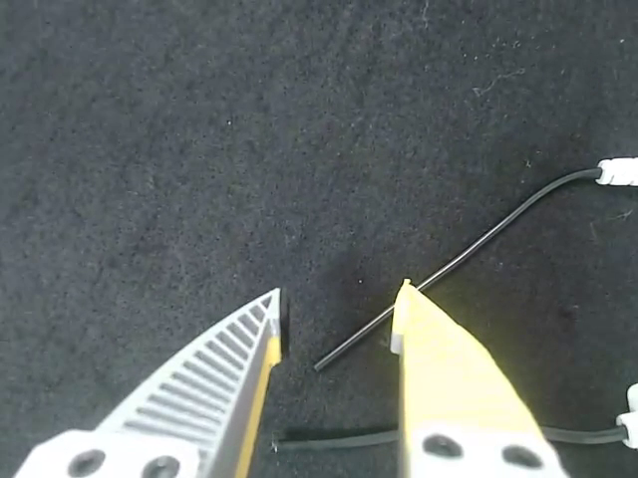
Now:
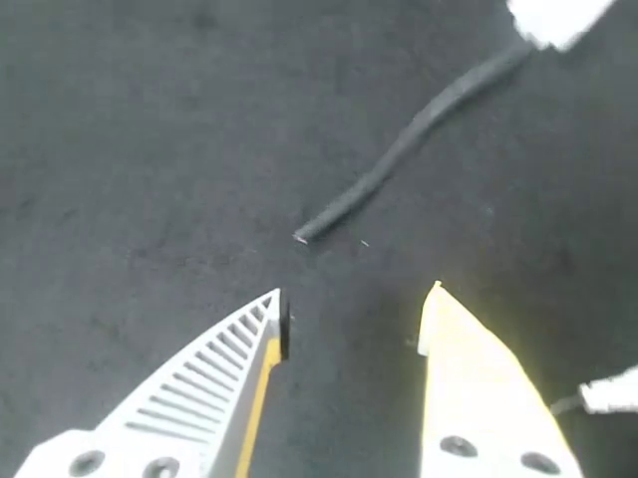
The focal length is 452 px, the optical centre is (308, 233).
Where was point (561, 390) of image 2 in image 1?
hidden
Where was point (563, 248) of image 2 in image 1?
[567, 299]
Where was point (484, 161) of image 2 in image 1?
[502, 194]
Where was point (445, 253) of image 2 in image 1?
[442, 293]
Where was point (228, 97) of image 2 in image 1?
[215, 79]
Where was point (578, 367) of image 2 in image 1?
[556, 422]
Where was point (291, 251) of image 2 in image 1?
[274, 274]
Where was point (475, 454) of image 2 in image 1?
on the gripper
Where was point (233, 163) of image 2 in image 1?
[216, 164]
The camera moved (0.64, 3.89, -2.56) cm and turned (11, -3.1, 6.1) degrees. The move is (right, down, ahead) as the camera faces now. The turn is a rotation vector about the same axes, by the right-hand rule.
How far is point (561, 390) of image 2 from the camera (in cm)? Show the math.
Match in image 1: hidden, so can't triangulate
Depth ≈ 17.3 cm
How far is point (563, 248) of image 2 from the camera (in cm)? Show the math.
Match in image 1: (567, 299)
Lens distortion: small
Corrected for the turn = (567, 299) rotated by (-11, 3.1, -6.1) degrees = (624, 363)
Parallax in y = 363 − 248 = 115 px
Pixels from centre = 363 − 233 = 130 px
Depth = (focal length × move down − pixels from centre × move ahead) ÷ parallax = (452 × 3.89 − 130 × (-2.56)) ÷ 115 = (1758.28 − (-332.8)) ÷ 115 = 2091.08 ÷ 115 = 18.2 cm
